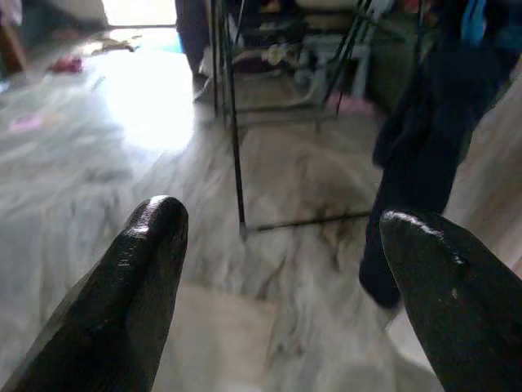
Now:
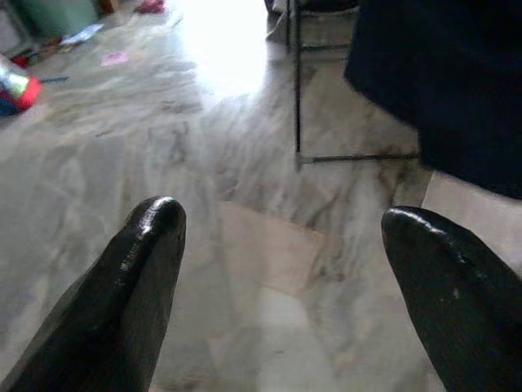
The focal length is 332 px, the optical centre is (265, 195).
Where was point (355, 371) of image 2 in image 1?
out of view
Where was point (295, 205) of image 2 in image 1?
[243, 276]
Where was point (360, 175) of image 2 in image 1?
[302, 236]
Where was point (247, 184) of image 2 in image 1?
[189, 257]
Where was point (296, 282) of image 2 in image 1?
[254, 365]
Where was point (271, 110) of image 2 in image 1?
[205, 174]
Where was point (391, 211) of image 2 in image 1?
on the gripper
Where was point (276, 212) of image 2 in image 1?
[223, 286]
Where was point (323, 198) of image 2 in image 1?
[270, 266]
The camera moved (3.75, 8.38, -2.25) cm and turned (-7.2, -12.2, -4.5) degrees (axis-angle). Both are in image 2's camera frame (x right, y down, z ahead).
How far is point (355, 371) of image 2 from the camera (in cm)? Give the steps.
Match in image 1: out of view, so can't triangulate
Estimated depth: about 70.7 cm
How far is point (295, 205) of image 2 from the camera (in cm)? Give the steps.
Match in image 1: (243, 276)
Lens distortion: small
Corrected for the turn = (243, 276) rotated by (7.2, 12.2, 4.5) degrees = (309, 234)
Shift in y = 234 - 205 = 29 px
Pixels from centre = 234 - 195 = 39 px
Depth = (focal length * move down - pixels from centre * move ahead) / shift = (332 * 8.38 - 39 * (-2.25)) / 29 = (2782.16 - (-87.75)) / 29 = 2869.91 / 29 = 99.0 cm
